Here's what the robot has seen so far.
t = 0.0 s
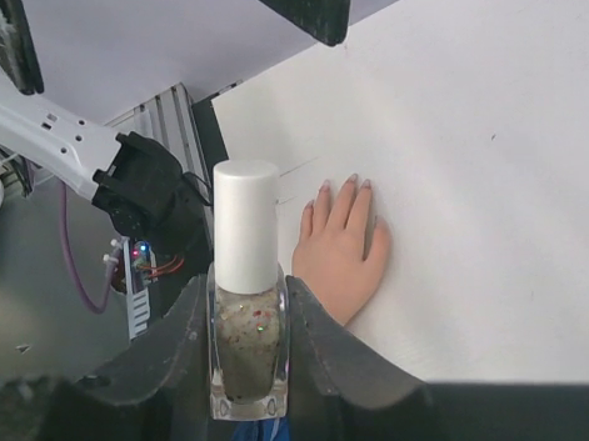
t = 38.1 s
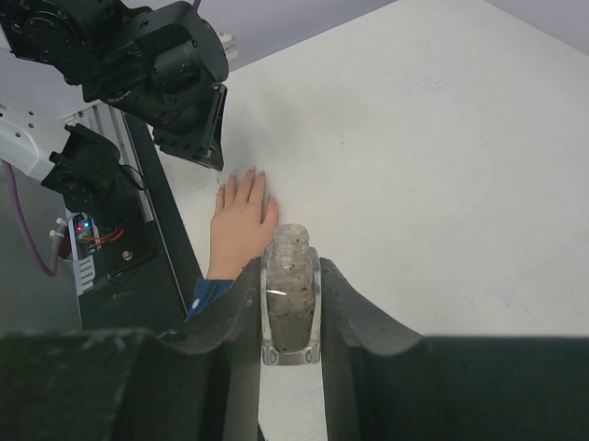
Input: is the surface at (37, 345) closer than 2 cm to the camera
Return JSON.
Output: {"answer": false}
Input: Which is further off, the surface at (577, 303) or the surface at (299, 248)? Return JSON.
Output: {"answer": "surface at (577, 303)"}
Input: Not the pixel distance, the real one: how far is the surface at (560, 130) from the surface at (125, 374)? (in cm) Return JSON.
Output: {"answer_cm": 65}
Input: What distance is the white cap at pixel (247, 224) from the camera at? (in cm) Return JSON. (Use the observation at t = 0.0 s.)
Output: {"answer_cm": 11}
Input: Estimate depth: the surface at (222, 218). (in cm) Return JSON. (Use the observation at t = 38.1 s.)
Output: {"answer_cm": 48}
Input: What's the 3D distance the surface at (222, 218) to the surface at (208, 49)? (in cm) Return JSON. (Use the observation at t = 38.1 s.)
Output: {"answer_cm": 22}
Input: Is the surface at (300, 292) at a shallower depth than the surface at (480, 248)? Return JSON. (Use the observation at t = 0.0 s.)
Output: {"answer": true}
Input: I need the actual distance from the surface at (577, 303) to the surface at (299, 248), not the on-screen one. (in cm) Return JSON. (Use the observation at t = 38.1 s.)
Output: {"answer_cm": 42}
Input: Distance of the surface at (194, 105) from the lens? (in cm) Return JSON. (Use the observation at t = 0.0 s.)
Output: {"answer_cm": 75}
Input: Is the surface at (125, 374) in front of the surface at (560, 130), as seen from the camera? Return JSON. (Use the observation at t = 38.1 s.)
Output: {"answer": true}
